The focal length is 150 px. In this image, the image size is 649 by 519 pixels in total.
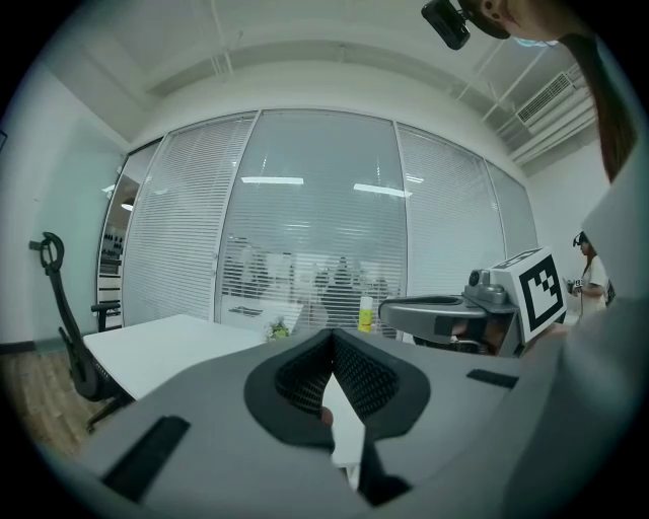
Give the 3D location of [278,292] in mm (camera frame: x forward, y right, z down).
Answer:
(756, -245, 182)

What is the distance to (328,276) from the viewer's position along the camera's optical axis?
2.561 feet

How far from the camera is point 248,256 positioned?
2.526 feet

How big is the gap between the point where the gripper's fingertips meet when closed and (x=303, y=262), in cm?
68.5

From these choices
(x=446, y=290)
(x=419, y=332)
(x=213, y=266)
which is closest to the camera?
(x=419, y=332)

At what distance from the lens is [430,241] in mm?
840

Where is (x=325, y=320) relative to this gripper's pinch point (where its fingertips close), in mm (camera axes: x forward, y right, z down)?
(640, -13, 274)

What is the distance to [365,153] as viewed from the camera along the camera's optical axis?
895 mm

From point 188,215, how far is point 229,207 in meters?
0.322

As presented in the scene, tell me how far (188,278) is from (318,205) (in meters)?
0.890

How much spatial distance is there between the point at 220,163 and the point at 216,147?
20.0 centimetres

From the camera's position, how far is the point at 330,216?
0.822 metres

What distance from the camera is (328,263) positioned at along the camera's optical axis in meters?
0.790

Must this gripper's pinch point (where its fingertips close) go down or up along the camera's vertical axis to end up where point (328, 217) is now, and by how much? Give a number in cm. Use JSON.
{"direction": "up", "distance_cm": 27.2}

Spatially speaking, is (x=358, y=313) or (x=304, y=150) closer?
(x=358, y=313)

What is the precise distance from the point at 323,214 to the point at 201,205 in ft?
2.580

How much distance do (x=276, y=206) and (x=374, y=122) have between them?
1.041 metres

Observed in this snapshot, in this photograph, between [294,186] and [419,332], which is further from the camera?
[294,186]

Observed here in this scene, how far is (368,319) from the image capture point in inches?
25.30

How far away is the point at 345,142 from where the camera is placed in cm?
89.9

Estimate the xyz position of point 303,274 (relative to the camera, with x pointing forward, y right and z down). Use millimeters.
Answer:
(775, -114, 87)

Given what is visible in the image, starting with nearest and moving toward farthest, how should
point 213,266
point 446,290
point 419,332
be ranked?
point 419,332 < point 213,266 < point 446,290

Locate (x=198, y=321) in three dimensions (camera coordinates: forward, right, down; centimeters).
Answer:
(64.7, -68.8, 34.9)

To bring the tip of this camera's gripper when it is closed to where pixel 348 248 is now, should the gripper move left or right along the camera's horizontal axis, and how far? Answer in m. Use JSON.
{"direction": "right", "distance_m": 0.111}

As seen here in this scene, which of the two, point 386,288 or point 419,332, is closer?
point 419,332

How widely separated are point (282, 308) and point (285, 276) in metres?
0.169

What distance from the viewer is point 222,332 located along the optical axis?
1.965ft
